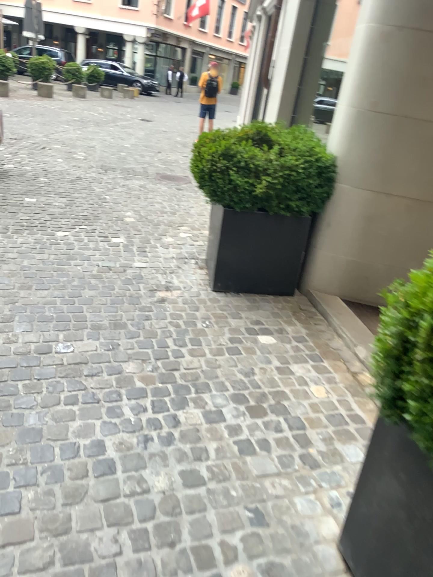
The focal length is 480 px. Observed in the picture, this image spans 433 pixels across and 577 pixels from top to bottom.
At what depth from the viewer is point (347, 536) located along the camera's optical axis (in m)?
1.54

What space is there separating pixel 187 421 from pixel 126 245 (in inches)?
86.4

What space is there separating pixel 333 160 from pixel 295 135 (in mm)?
305

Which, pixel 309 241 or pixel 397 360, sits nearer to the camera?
pixel 397 360

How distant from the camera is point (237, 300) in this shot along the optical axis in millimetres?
3277

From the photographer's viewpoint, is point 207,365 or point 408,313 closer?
point 408,313

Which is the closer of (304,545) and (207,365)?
(304,545)

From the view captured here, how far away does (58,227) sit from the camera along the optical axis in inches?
164

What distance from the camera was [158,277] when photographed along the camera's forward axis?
3414 mm

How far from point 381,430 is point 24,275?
2591mm

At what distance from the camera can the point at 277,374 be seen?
246 centimetres

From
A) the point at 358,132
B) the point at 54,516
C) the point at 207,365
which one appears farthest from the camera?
the point at 358,132

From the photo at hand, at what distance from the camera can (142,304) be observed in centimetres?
299

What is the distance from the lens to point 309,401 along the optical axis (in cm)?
226

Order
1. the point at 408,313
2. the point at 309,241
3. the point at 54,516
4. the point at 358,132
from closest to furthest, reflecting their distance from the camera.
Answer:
the point at 408,313 → the point at 54,516 → the point at 358,132 → the point at 309,241

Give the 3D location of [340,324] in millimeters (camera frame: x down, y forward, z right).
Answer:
(268, 3018, 790)

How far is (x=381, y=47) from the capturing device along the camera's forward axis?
9.30 feet

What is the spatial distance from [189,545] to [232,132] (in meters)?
2.47

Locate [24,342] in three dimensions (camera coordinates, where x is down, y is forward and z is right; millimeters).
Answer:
(308, 2430, -972)

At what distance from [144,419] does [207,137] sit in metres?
1.97

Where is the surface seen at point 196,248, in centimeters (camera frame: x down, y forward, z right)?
(-29, 410, -17)

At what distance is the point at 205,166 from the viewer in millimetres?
3098

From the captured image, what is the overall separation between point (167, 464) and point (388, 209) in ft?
7.12
